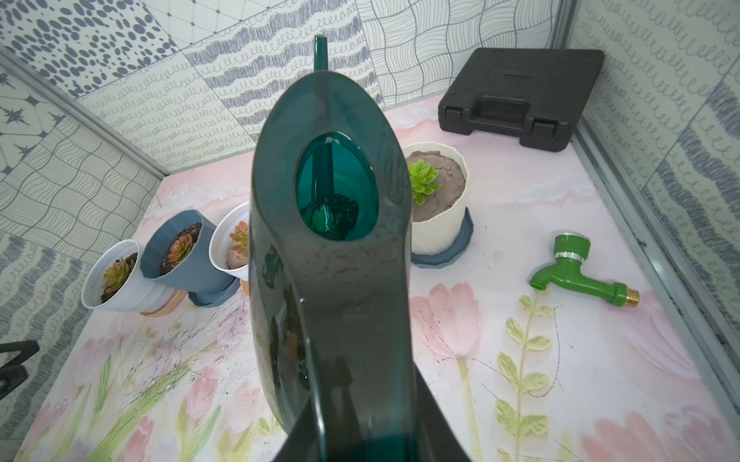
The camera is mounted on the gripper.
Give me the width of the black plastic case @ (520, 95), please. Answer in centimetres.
Looks like 23.1 cm.
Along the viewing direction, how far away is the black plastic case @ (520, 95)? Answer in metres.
It's about 0.458 m away.
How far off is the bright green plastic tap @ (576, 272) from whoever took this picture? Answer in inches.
That's 13.2 in.
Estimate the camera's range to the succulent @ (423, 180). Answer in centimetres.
Maybe 35.1 cm.
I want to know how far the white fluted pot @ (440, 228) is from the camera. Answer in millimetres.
Roughly 342 mm from the viewpoint.
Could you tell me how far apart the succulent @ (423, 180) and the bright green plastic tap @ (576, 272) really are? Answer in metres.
It comes to 0.226 m.
